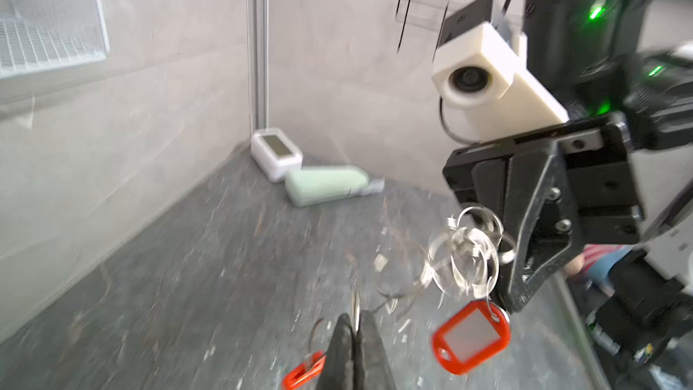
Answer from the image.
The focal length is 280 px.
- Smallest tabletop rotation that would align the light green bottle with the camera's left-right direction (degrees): 20°
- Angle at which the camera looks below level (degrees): 37°
